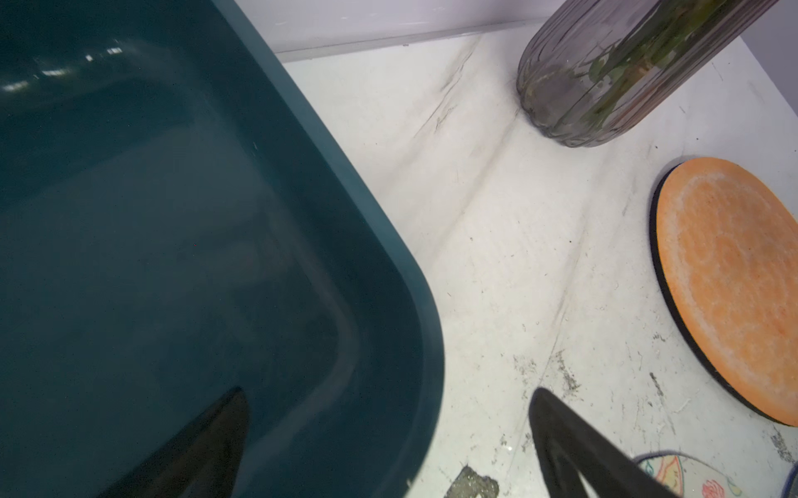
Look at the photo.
| offset from gripper axis to the dark teal storage box at 173,216 | 113 mm to the left / 36 mm up |
| the dark teal storage box at 173,216 along-axis offset from the fingertips | 71 mm |
